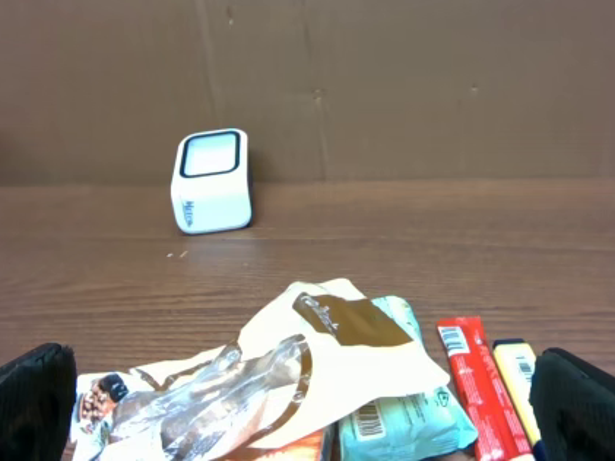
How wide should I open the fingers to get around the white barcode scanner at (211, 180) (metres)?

0.089 m

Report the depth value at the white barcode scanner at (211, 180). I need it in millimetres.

548 mm

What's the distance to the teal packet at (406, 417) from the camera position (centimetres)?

26.7 cm

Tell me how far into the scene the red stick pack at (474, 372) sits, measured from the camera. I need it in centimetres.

31.2 cm

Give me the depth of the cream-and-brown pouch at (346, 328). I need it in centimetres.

29.7 cm

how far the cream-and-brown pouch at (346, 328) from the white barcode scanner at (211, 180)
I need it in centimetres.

30.3 cm

